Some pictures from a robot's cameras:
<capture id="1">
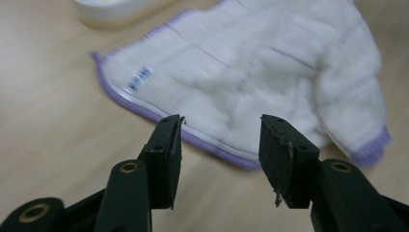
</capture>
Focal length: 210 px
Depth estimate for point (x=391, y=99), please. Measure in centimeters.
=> roughly 19.0 cm
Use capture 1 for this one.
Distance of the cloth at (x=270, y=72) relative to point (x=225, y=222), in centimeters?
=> roughly 13.0 cm
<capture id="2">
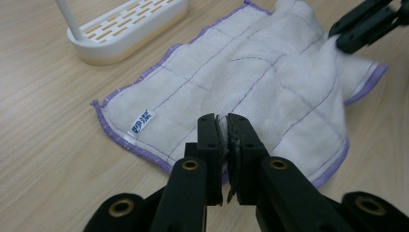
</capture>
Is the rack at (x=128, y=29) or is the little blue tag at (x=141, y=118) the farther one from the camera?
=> the rack
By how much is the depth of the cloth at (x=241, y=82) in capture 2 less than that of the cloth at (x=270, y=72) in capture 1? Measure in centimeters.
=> 3.7 cm
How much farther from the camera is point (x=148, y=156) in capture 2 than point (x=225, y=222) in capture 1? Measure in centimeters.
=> 4.8 cm
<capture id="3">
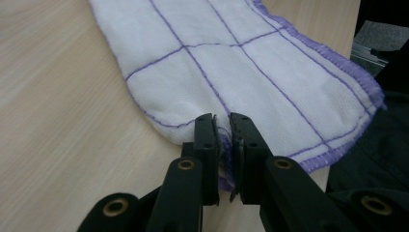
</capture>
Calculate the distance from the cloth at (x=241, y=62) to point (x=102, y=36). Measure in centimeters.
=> roughly 10.6 cm
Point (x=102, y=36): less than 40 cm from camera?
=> yes
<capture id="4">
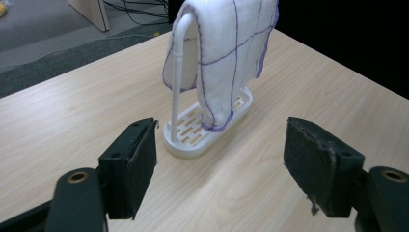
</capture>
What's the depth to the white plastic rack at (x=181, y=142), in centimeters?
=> roughly 27.7 cm
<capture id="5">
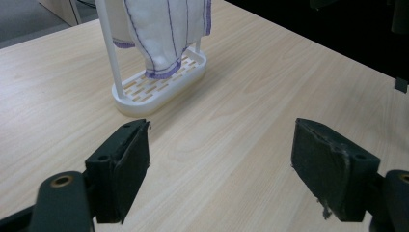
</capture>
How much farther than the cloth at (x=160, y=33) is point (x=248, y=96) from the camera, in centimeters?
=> roughly 12.4 cm
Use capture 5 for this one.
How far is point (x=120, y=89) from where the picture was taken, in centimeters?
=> roughly 25.9 cm
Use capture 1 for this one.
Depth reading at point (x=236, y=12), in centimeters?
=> roughly 24.7 cm
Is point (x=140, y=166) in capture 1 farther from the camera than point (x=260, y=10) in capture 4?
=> no
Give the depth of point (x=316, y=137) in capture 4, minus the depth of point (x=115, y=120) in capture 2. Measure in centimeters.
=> -11.3 cm
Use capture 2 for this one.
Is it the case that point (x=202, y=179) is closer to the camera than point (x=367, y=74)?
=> yes
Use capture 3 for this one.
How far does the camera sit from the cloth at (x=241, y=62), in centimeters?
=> roughly 15.1 cm
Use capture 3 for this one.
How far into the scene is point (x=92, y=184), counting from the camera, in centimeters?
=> roughly 10.9 cm
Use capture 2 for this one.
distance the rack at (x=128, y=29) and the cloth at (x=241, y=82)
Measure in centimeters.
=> roughly 14.8 cm
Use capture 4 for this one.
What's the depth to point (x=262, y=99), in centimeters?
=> roughly 38.2 cm
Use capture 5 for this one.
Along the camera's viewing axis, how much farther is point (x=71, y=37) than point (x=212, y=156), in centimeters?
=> roughly 12.2 cm
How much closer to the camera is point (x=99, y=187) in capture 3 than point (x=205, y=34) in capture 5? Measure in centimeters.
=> 18.8 cm
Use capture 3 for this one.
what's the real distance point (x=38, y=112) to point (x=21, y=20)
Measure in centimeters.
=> roughly 8.6 cm
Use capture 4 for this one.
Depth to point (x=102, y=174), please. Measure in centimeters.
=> roughly 6.5 cm
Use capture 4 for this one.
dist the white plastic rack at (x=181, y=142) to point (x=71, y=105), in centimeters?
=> roughly 19.0 cm
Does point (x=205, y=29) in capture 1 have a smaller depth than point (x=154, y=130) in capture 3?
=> no
